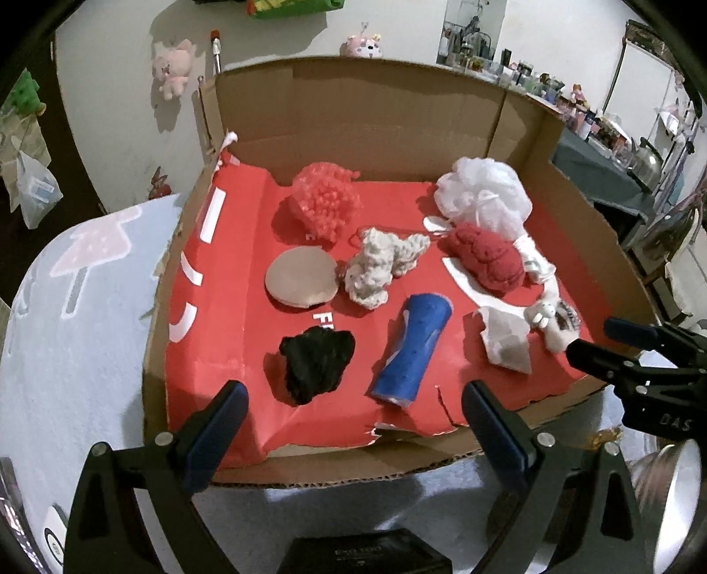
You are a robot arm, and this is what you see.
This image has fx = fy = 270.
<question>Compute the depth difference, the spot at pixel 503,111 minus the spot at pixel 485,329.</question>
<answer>around 35 millimetres</answer>
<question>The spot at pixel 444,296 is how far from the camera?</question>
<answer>around 195 millimetres</answer>
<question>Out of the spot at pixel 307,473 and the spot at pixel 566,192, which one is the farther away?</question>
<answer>the spot at pixel 566,192</answer>
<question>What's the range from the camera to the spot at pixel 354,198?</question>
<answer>around 188 millimetres</answer>
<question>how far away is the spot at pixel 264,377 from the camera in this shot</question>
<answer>around 150 millimetres</answer>
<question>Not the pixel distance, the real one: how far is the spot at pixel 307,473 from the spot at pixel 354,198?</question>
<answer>around 177 millimetres</answer>
